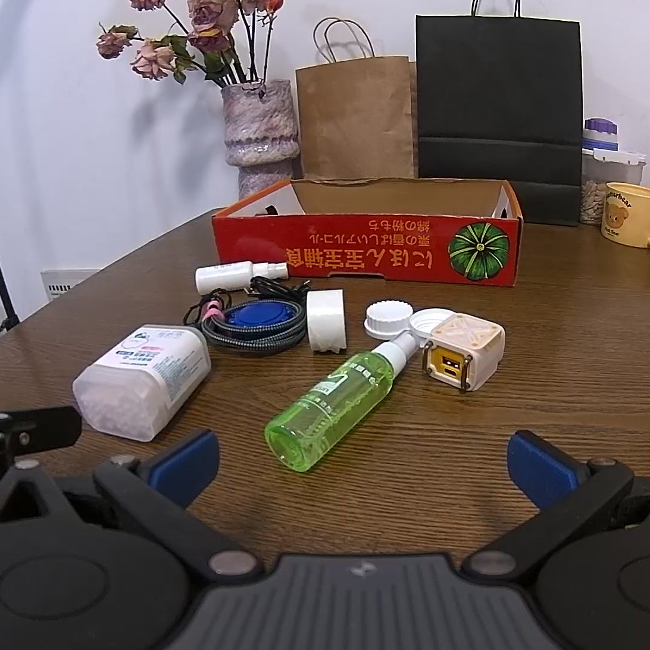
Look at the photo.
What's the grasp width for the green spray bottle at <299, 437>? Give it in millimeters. Looks like 31 millimeters.
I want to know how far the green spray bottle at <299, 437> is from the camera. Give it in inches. I'd say 8.5 inches.
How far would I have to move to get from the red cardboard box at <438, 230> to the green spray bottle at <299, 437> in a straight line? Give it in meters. 0.268 meters
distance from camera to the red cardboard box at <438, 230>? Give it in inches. Roughly 16.3 inches from the viewpoint.
